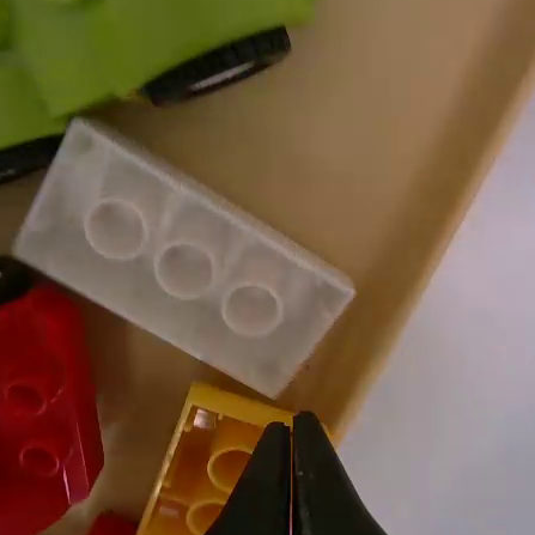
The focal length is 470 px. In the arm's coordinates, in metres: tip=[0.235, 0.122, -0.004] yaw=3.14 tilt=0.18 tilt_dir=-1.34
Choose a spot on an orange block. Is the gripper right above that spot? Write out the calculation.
Orange block: pixel (194, 467)
Spot straight below the gripper: (293, 378)
Gap right in the picture: about -0.025 m
Gap up in the picture: about -0.019 m
Picture right, in the arm's axes = (cos(yaw), sin(yaw)) = (cos(3.14), sin(3.14)) = (-1.000, 0.002)
Picture up, in the arm's axes = (-sin(yaw), cos(yaw)) = (-0.002, -1.000)
Move = gap right * picture right + gap up * picture up = -0.025 * (-1.000, 0.002) + (-0.019) * (-0.002, -1.000) = (0.025, 0.019) m
New position = tip + move = (0.235, 0.122) + (0.025, 0.019) = (0.260, 0.141) m
Length of the move = sqrt(0.025^2 + 0.019^2) = 0.031 m
Lined up (within 0.02 m)? 0.031 >= 0.02, so no
